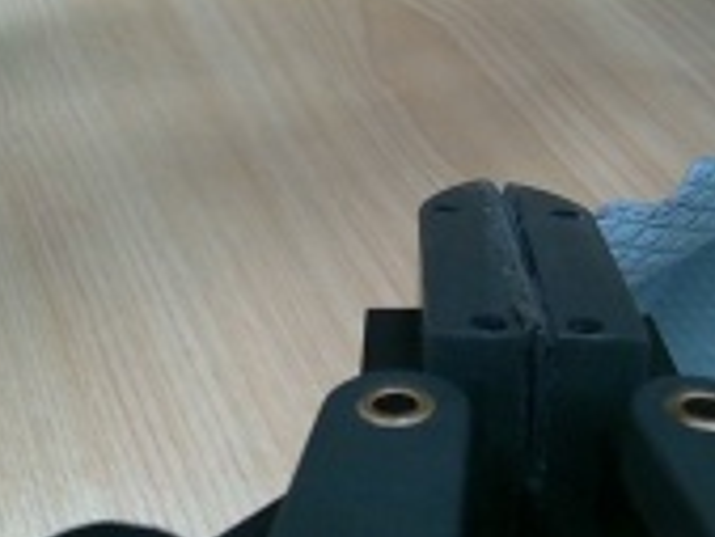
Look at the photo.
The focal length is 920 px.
- What's the camera's distance to point <95, 221>? A rough figure will do. Use a full sentence.
- The z-distance from the camera to point <95, 221> is 8 inches.
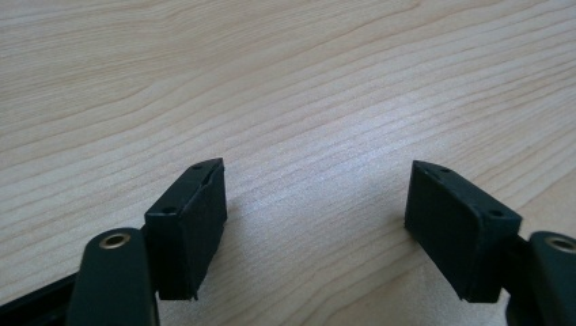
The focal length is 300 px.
- What's the camera's distance to point <542, 196>? A rough figure will do. Use a full sentence.
- The z-distance from the camera to point <542, 196> is 4 inches.
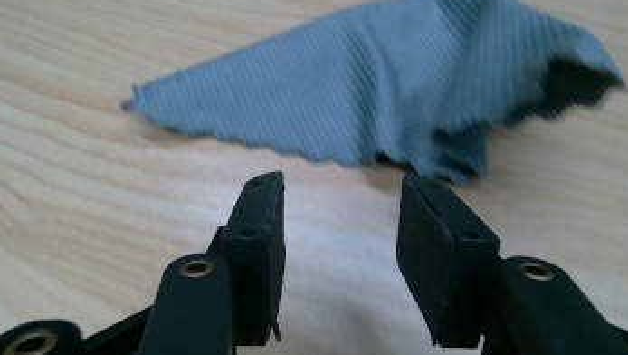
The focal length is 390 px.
- What's the camera's distance to point <531, 147>? A rough figure will do. Use a full sentence.
- The z-distance from the camera to point <531, 147> is 7 inches.
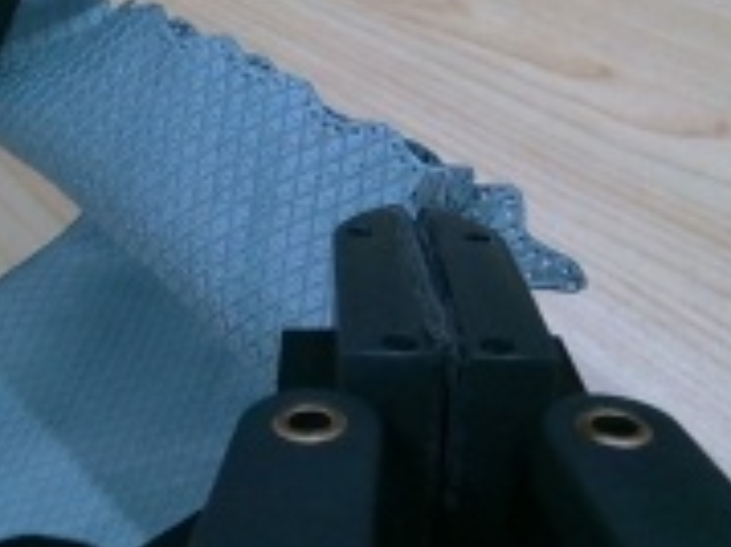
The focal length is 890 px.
- What's the camera's distance to point <112, 144>? A rough figure will do. Use a full sentence.
- The z-distance from the camera to point <112, 144> is 5 inches.
